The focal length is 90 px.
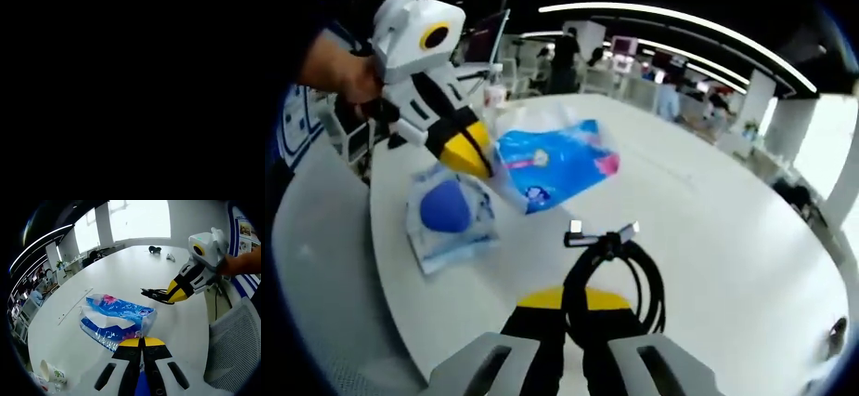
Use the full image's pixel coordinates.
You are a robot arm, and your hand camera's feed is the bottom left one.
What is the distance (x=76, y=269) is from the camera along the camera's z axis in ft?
8.440

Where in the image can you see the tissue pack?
[116, 320]

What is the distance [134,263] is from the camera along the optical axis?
654mm

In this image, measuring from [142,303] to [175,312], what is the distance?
0.400 feet

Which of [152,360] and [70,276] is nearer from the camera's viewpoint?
[152,360]

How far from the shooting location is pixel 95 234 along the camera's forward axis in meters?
2.156

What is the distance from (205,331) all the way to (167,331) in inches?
5.06

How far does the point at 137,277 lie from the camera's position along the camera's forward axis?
469 millimetres

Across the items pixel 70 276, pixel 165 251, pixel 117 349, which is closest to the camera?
pixel 117 349

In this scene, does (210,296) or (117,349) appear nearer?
(117,349)

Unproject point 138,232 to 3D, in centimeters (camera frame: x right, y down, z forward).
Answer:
(-0.9, -181.9, 175.9)

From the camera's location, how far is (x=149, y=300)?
0.325 m

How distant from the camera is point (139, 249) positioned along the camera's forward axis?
44.84 inches

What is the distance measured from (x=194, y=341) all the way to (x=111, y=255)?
4.343 feet

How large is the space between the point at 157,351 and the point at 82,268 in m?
2.983

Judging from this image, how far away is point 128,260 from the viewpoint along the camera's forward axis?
0.737m

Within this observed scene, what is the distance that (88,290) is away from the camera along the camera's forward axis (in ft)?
1.448

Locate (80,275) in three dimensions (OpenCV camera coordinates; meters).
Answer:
(-0.570, -0.245, 0.680)
